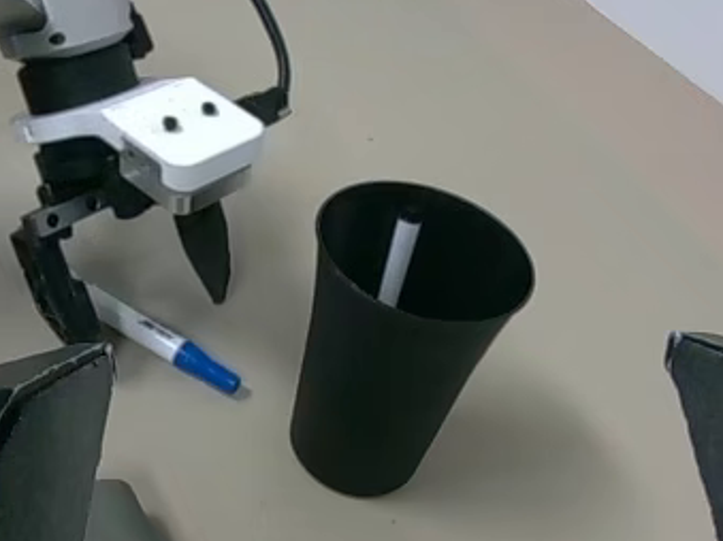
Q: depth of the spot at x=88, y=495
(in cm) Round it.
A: 9 centimeters.
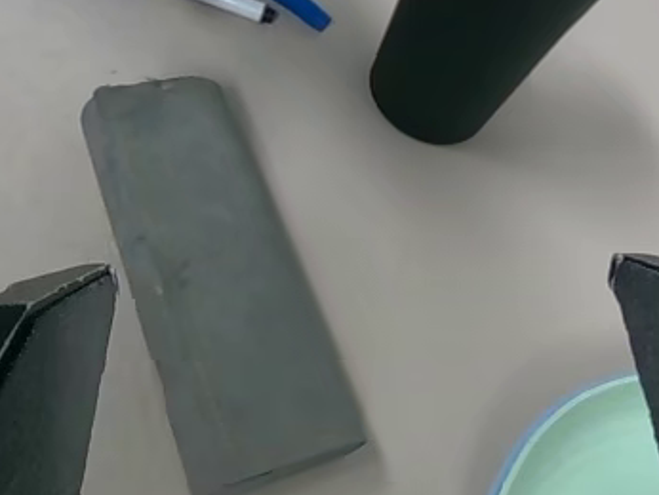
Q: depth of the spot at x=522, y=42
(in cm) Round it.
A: 27 centimeters.
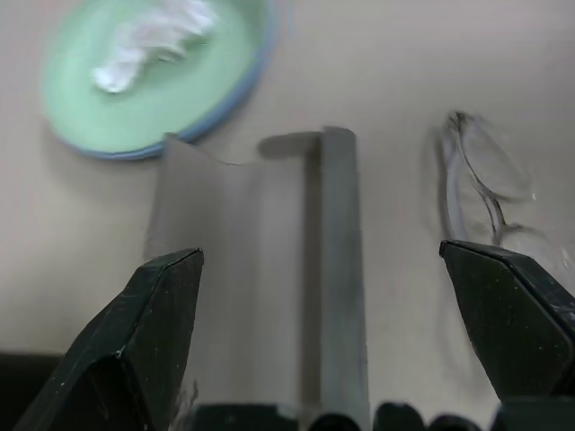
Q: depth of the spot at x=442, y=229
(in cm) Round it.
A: 19 centimeters.
